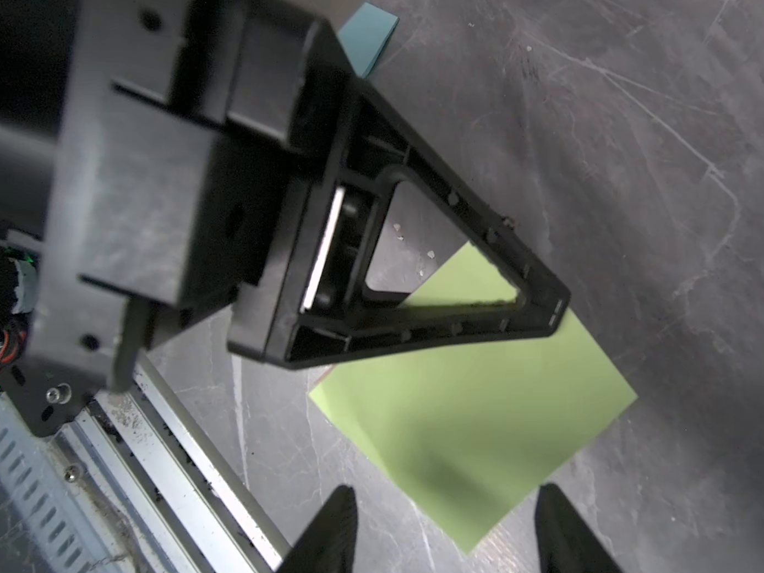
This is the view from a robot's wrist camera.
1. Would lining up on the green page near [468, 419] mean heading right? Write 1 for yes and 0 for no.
1
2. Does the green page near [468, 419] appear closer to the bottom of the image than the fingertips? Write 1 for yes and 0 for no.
0
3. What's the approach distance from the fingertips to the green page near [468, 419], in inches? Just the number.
1.0
